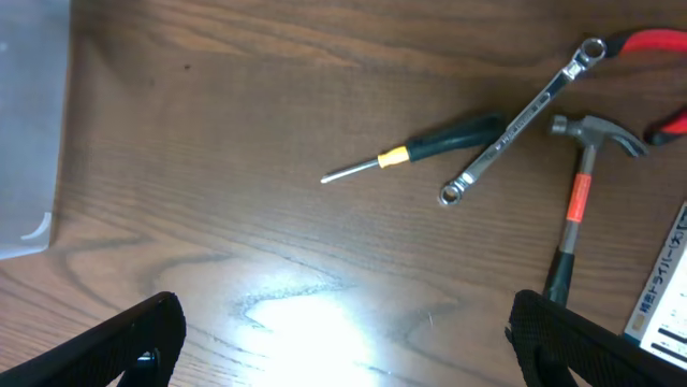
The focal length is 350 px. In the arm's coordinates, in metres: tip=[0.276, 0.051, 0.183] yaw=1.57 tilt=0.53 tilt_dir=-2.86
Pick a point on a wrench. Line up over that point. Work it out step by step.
Wrench: pixel (521, 118)
Where the gripper would land: (378, 252)
Offset right in the image ≈ 0.109 m
Offset up in the image ≈ 0.105 m
Image right, in the arm's axes = (cos(yaw), sin(yaw)) = (cos(1.57), sin(1.57)) = (0.001, 1.000)
Image up, in the arm's axes = (-sin(yaw), cos(yaw)) = (-1.000, 0.001)
Move = offset right × image right + offset up × image up = 0.109 × (0.001, 1.000) + 0.105 × (-1.000, 0.001) = (-0.105, 0.109) m
New position = tip + move = (0.276, 0.051) + (-0.105, 0.109) = (0.171, 0.160) m
Distance to move = √((-0.105)² + 0.109²) = 0.151 m
Lined up to begin with (within 0.02 m)? 0.151 ≥ 0.02, so no
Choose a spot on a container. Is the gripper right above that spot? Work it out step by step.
Container: pixel (27, 129)
Where the gripper would land: (378, 252)
Offset right in the image ≈ -0.354 m
Offset up in the image ≈ 0.115 m
Image right, in the arm's axes = (cos(yaw), sin(yaw)) = (cos(1.57), sin(1.57)) = (0.001, 1.000)
Image up, in the arm's axes = (-sin(yaw), cos(yaw)) = (-1.000, 0.001)
Move = offset right × image right + offset up × image up = -0.354 × (0.001, 1.000) + 0.115 × (-1.000, 0.001) = (-0.115, -0.354) m
New position = tip + move = (0.276, 0.051) + (-0.115, -0.354) = (0.161, -0.303) m
Distance to move = √((-0.115)² + (-0.354)²) = 0.372 m
Lined up (within 0.02 m)? 0.372 ≥ 0.02, so no
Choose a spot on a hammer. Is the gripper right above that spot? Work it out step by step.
Hammer: pixel (580, 177)
Where the gripper would land: (378, 252)
Offset right in the image ≈ 0.148 m
Offset up in the image ≈ 0.059 m
Image right, in the arm's axes = (cos(yaw), sin(yaw)) = (cos(1.57), sin(1.57)) = (0.001, 1.000)
Image up, in the arm's axes = (-sin(yaw), cos(yaw)) = (-1.000, 0.001)
Move = offset right × image right + offset up × image up = 0.148 × (0.001, 1.000) + 0.059 × (-1.000, 0.001) = (-0.059, 0.148) m
New position = tip + move = (0.276, 0.051) + (-0.059, 0.148) = (0.217, 0.199) m
Distance to move = √((-0.059)² + 0.148²) = 0.159 m
Lined up (within 0.02 m)? 0.159 ≥ 0.02, so no
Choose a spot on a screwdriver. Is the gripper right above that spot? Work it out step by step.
Screwdriver: pixel (429, 145)
Where the gripper would land: (378, 252)
Offset right in the image ≈ 0.040 m
Offset up in the image ≈ 0.084 m
Image right, in the arm's axes = (cos(yaw), sin(yaw)) = (cos(1.57), sin(1.57)) = (0.001, 1.000)
Image up, in the arm's axes = (-sin(yaw), cos(yaw)) = (-1.000, 0.001)
Move = offset right × image right + offset up × image up = 0.040 × (0.001, 1.000) + 0.084 × (-1.000, 0.001) = (-0.084, 0.040) m
New position = tip + move = (0.276, 0.051) + (-0.084, 0.040) = (0.192, 0.091) m
Distance to move = √((-0.084)² + 0.040²) = 0.093 m
Lined up (within 0.02 m)? 0.093 ≥ 0.02, so no
